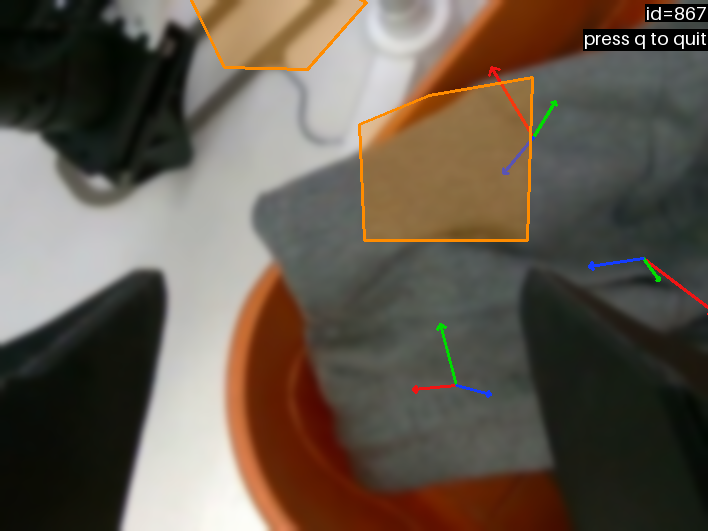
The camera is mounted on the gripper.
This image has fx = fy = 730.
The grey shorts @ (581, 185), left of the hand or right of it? Right, judging by the image.
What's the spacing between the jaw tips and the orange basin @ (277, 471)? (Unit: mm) Around 138 millimeters to the orange basin @ (277, 471).
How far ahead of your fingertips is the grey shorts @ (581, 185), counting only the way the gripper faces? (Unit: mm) The grey shorts @ (581, 185): 78 millimeters.
